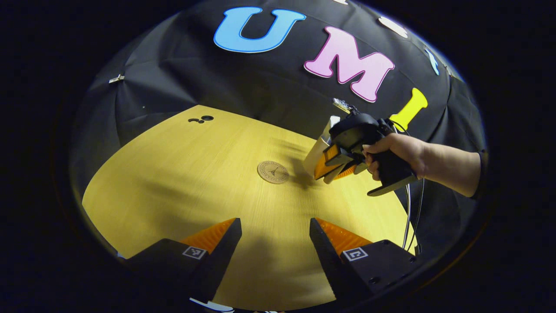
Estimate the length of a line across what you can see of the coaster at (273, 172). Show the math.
Actual size ≈ 9.6 cm
Edges: (257, 166), (288, 178)
Size in pixels = √((288 - 257)² + (178 - 166)²) = 33 px
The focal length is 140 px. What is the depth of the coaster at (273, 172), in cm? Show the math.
Distance from the camera = focal length · actual size / size in pixels = 140 · 9.6 / 33 = 40.7 cm
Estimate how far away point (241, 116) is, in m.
0.59
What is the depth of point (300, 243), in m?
0.23
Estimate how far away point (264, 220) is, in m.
0.26
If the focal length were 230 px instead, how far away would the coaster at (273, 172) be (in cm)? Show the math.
Distance from the camera = focal length · actual size / size in pixels = 230 · 9.6 / 33 = 66.9 cm
